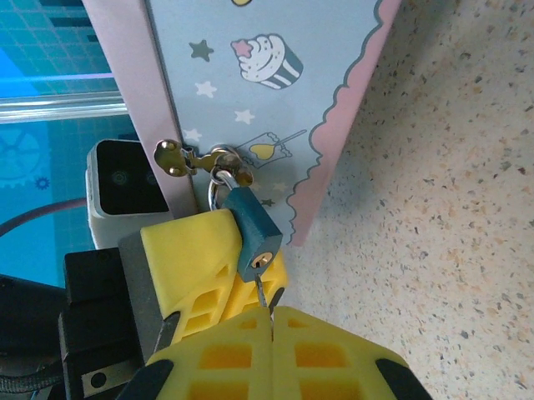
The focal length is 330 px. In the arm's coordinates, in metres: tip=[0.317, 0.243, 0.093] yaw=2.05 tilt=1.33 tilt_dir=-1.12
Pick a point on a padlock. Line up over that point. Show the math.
Padlock: at (260, 232)
Spot straight below the gripper: (512, 276)
Gap right in the picture ≈ -0.020 m
Gap up in the picture ≈ 0.018 m
Picture right, in the arm's axes = (cos(yaw), sin(yaw)) = (cos(2.05), sin(2.05)) = (-0.461, 0.887)
Picture up, in the arm's axes = (-sin(yaw), cos(yaw)) = (-0.887, -0.461)
Move = gap right × picture right + gap up × picture up = -0.020 × (-0.461, 0.887) + 0.018 × (-0.887, -0.461) = (-0.007, -0.026) m
New position = tip + move = (0.317, 0.243) + (-0.007, -0.026) = (0.310, 0.217) m
Length of the move = √((-0.007)² + (-0.026)²) = 0.027 m
Lined up already (within 0.02 m)? 0.027 ≥ 0.02, so no
